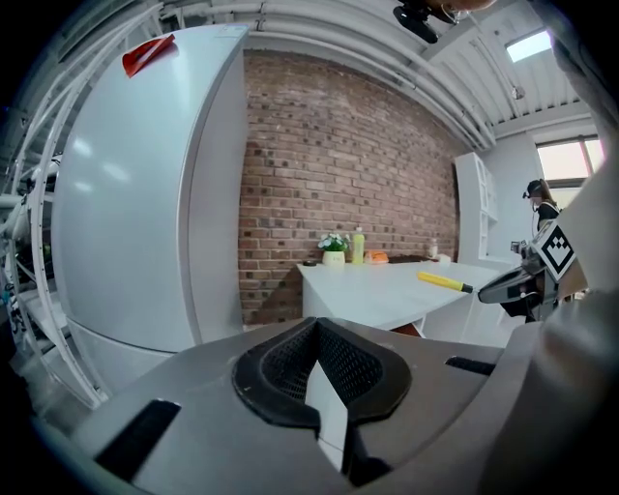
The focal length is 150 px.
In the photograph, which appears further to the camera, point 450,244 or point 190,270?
point 450,244

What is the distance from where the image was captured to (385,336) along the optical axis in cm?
7.3

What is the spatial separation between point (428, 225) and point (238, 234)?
1513 mm

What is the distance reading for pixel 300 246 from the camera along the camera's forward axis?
0.842 meters

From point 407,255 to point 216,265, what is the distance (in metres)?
1.245

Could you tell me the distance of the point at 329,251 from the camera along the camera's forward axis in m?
0.802

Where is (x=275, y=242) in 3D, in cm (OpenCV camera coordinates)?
(-21.3, -2.7, 80.2)

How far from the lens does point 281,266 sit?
2.700 ft

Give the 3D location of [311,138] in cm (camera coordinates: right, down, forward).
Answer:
(-0.9, -68.2, 79.9)

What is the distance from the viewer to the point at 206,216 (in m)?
0.289

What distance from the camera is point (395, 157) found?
3.190 feet

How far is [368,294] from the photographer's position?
1.350ft

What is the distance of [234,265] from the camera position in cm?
62.0

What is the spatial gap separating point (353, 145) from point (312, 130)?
0.295 metres

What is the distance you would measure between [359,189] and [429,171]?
906 mm

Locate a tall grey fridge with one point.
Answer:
(145, 193)

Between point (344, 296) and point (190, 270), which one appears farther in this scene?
point (344, 296)

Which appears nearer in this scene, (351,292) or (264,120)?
(351,292)
